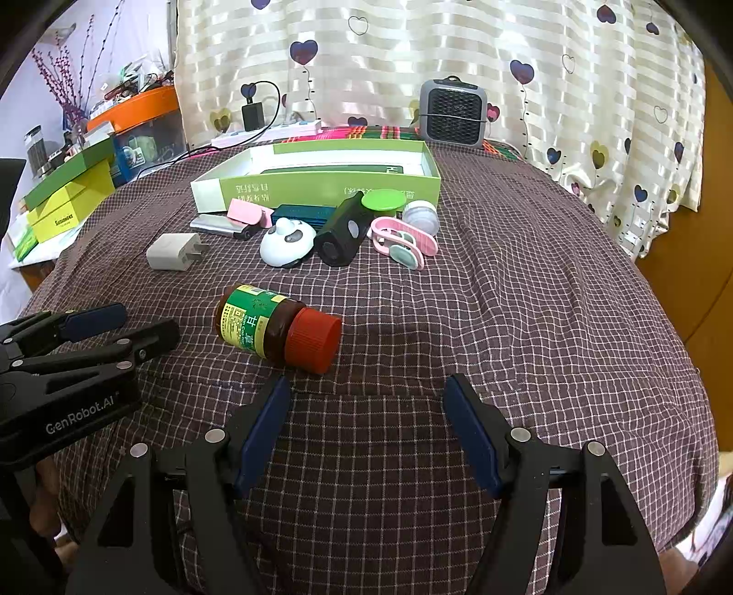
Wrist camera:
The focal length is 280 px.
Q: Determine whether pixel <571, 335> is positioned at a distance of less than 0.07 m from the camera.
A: No.
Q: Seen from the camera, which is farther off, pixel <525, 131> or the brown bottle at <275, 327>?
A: Pixel <525, 131>.
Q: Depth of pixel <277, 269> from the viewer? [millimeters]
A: 184 mm.
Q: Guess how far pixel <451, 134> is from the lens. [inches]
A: 15.9 in.
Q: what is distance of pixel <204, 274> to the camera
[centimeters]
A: 18.1 cm.
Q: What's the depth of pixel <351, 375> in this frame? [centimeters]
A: 12.7 cm.
